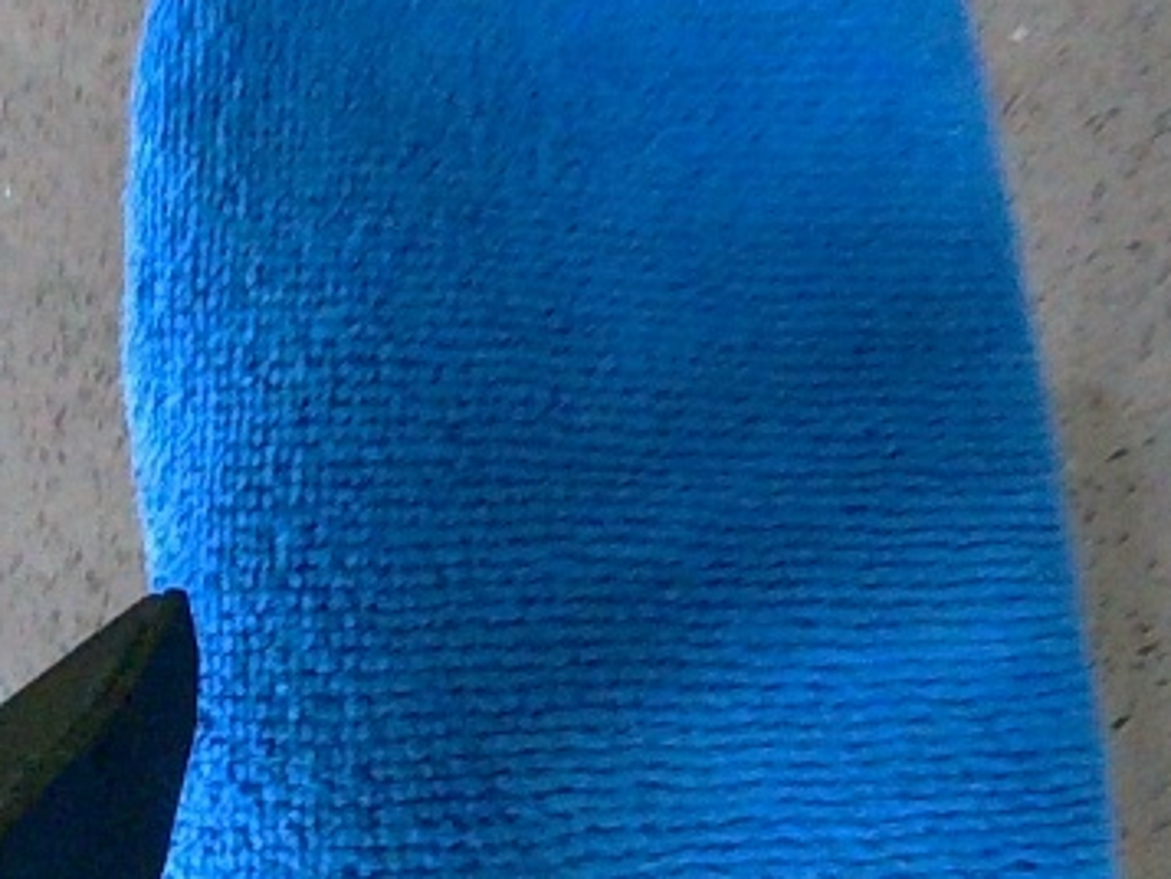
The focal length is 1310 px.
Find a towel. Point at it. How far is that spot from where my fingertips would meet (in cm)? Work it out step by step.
Where the fingertips would meet: pixel (702, 649), depth ≈ 10.2 cm
Towel: pixel (595, 552), depth ≈ 13.6 cm
Forward = object depth − fingertip depth = 13.6 − 10.2 = 3.4 cm
Right of the fingertips ≈ -0.8 cm
Down from the fingertips ≈ -0.3 cm
Total distance = √(forward² + right² + down²) = √(3.4² + (-0.8)² + (-0.3)²) = 3.5 cm
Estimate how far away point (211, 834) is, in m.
0.128
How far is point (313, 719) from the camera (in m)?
0.128
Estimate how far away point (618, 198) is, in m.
0.146
